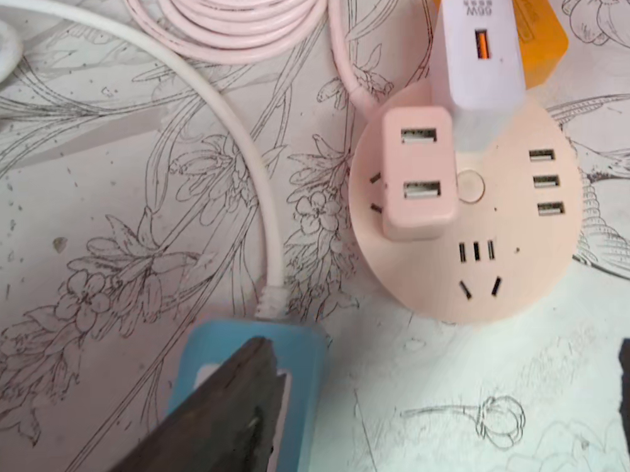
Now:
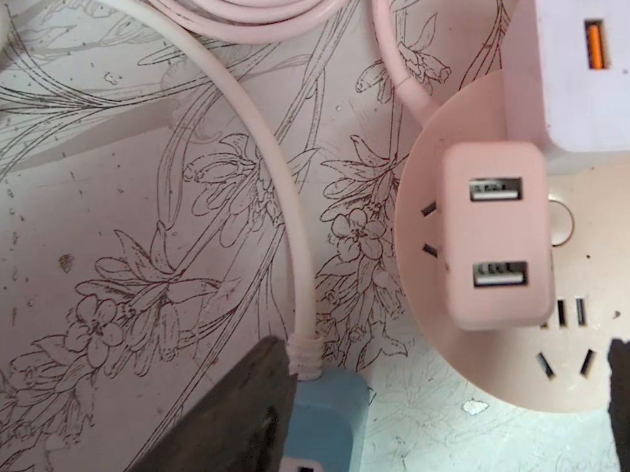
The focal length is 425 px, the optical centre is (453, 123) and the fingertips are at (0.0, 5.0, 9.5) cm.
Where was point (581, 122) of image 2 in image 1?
[474, 91]
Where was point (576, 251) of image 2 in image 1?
[486, 205]
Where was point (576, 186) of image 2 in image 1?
[485, 159]
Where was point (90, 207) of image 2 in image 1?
[84, 197]
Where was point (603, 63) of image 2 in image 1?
[488, 55]
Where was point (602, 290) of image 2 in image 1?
[506, 233]
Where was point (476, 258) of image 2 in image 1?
[405, 179]
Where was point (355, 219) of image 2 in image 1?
[315, 200]
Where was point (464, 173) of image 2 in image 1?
[397, 125]
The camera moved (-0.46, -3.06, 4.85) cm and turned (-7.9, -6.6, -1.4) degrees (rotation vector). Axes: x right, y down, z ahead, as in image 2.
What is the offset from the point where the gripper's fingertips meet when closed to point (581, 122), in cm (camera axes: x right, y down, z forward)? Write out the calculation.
In image 1: (474, 91)
Lens distortion: small
With the camera's turn undone = (474, 91) rotated by (7.9, 6.6, 1.4) degrees = (526, 31)
Shift in y = 31 − 122 = -91 px
Pixels from centre = 31 − 123 = -92 px
Depth = (focal length × move down − pixels from centre × move ahead) / shift = (425 × (-3.06) − (-92) × 4.85) / (-91) = (-1300.5 − (-446.2)) / (-91) = -854.3 / (-91) = 9.4 cm
Right of the camera = (x − centre x) × depth / focal length = (581 − 453) × 9.4 / 425 = 2.8 cm
Down from the camera = (y − centre y) × depth / focal length = (122 − 123) × 9.4 / 425 = 0.0 cm
Offset = (right, down, depth) − fingertips = (2.8, 0.0, 9.4) − (0.0, 5.0, 9.5) = (2.8, -5.0, -0.1) cm
Between the fingers? no
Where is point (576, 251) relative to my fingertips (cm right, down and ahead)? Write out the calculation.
In image 1: (486, 205)
Lens distortion: small
With the camera's turn undone = (486, 205) rotated by (7.9, 6.6, 1.4) degrees = (534, 148)
Shift in y = 148 − 251 = -103 px
Pixels from centre = 148 − 123 = 25 px
Depth = (focal length × move down − pixels from centre × move ahead) / shift = (425 × (-3.06) − 25 × 4.85) / (-103) = (-1300.5 − 121.25) / (-103) = -1421.75 / (-103) = 13.8 cm
Right of the camera ≈ 4.0 cm
Down from the camera ≈ 3.9 cm
Offset = (right, down, depth) − fingertips = (4.0, 3.9, 13.8) − (0.0, 5.0, 9.5) = (4.0, -1.1, 4.3) cm
Between the fingers? no
